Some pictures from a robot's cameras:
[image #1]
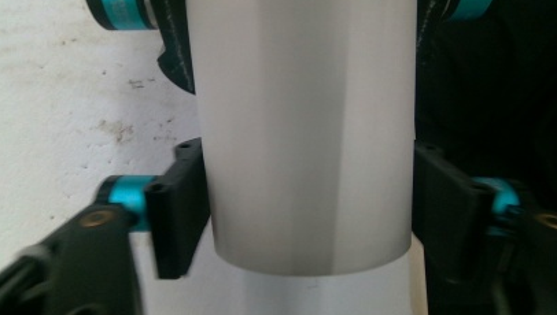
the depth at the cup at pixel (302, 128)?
In this image, the depth of the cup at pixel (302, 128) is roughly 0.062 meters.

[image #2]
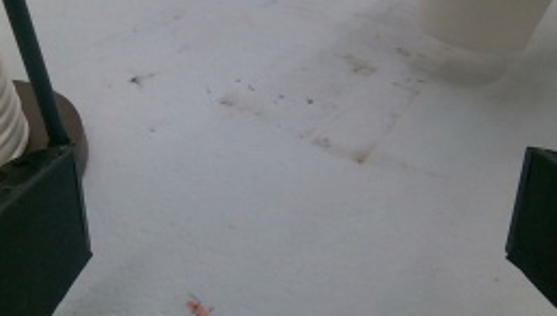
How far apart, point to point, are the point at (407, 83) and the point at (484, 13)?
The Euclidean distance from the point at (407, 83) to the point at (484, 13) measures 0.046 meters.

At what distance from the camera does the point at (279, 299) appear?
The z-distance from the camera to the point at (279, 299) is 0.138 meters.

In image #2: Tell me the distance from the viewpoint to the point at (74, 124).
The point at (74, 124) has a depth from the camera of 0.186 meters.

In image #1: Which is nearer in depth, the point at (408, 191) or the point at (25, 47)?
In the comparison between the point at (408, 191) and the point at (25, 47), the closer to the camera is the point at (408, 191).

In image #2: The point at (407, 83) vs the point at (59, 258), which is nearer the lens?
Comparing the point at (407, 83) and the point at (59, 258), the smaller distance from the camera belongs to the point at (59, 258).

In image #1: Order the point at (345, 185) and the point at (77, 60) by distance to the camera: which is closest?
Comparing the point at (345, 185) with the point at (77, 60), the nearer to the camera is the point at (345, 185).

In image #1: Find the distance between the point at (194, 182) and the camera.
Along the camera's viewing axis, the point at (194, 182) is 0.077 meters out.

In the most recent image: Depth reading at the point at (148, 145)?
The distance between the lens and the point at (148, 145) is 0.191 meters.

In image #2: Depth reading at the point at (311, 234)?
Looking through the camera, the point at (311, 234) is about 0.158 meters away.

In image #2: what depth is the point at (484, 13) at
The image puts the point at (484, 13) at a depth of 0.212 meters.

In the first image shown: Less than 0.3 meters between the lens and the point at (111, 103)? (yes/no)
Yes

